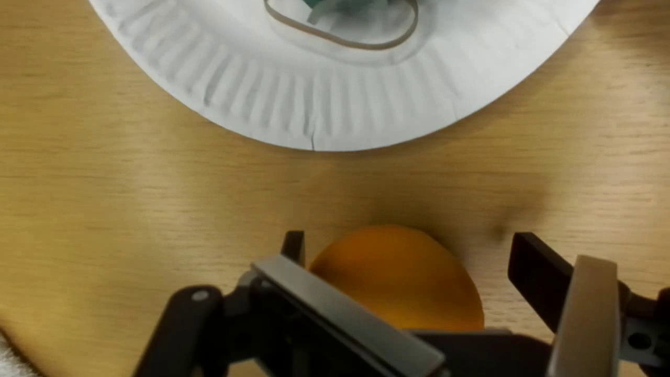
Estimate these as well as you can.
- est. distance the table at [172, 173] to pixel [331, 58]: 103 mm.
- lens-to-table at [172, 173] distance: 203 mm.
- which farther pixel [539, 331] or pixel [189, 290]: Pixel [539, 331].
